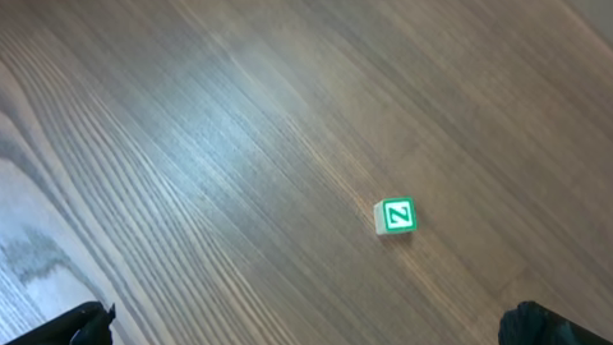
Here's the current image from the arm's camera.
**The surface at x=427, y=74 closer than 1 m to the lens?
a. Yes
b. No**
a.

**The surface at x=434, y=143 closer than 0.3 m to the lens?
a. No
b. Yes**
a.

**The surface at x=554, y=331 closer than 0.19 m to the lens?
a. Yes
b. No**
a.

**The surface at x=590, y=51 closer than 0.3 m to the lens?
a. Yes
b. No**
b.

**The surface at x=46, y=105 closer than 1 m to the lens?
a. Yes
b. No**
a.

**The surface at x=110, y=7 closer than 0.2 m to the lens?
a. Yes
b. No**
b.

